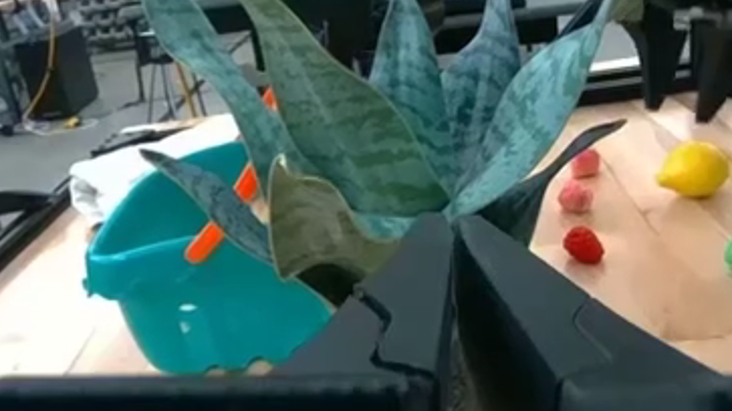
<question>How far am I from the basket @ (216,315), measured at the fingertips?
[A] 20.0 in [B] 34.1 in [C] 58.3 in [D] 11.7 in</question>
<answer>D</answer>
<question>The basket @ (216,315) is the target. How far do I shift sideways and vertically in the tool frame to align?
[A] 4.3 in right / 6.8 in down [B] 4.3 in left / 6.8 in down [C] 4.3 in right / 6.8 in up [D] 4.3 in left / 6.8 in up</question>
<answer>B</answer>
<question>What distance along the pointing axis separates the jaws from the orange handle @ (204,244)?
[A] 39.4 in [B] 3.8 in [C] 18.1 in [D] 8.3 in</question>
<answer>D</answer>
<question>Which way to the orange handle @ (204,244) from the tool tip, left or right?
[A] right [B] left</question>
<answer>B</answer>
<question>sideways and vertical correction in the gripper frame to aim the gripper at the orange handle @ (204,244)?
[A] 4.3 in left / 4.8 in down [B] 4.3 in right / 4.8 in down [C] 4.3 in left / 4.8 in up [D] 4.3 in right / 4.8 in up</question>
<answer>A</answer>
